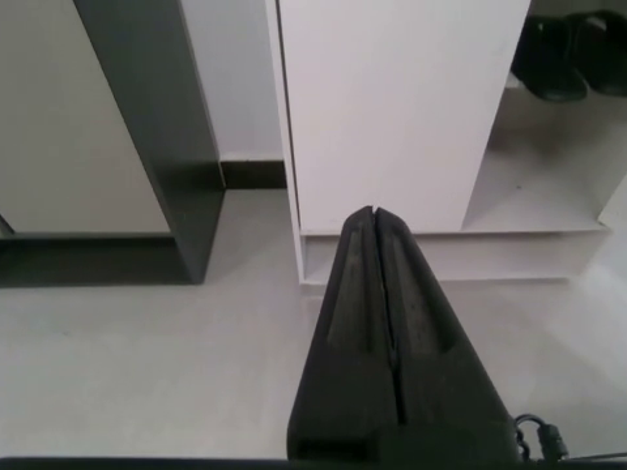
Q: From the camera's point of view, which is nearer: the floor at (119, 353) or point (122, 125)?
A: point (122, 125)
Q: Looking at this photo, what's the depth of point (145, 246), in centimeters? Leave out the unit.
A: 71.7
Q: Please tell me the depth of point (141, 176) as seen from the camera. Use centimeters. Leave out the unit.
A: 53.1
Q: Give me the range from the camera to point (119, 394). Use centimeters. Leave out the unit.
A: 59.4
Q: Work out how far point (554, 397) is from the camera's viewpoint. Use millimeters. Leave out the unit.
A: 558
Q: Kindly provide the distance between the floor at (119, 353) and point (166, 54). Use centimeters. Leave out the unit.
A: 42.0
